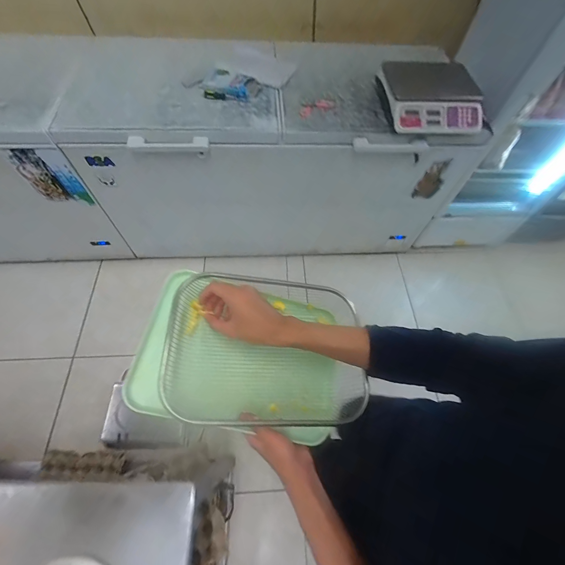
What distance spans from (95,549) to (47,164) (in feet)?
4.220

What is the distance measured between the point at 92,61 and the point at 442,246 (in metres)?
2.082

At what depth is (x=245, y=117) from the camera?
111.8cm

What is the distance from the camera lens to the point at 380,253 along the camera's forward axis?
1.905 metres

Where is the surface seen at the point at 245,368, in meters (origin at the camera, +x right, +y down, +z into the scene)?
(-0.059, 0.137, 0.460)

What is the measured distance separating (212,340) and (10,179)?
1.346 meters

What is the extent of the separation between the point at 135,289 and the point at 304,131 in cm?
132.7

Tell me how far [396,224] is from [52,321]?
2172mm

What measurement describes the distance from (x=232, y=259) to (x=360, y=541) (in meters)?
1.565

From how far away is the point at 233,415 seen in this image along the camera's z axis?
41.8cm

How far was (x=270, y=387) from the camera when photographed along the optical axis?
45.4 cm

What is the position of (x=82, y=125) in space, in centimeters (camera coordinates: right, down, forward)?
(-73.8, -57.7, 106.7)

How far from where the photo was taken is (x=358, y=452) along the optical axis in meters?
0.416

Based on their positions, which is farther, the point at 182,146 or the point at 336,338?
the point at 182,146

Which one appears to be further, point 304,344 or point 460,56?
point 460,56

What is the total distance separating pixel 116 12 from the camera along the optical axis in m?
1.567

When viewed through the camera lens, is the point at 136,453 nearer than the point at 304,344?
No

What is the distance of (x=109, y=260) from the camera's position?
1715 millimetres

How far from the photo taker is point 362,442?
0.422 meters

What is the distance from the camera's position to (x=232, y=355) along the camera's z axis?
0.464m

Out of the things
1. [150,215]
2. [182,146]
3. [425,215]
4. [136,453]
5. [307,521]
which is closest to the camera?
[307,521]

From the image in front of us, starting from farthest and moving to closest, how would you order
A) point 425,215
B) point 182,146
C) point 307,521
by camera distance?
point 425,215 → point 182,146 → point 307,521

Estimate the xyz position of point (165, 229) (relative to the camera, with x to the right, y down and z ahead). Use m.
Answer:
(-0.630, -0.284, 1.566)
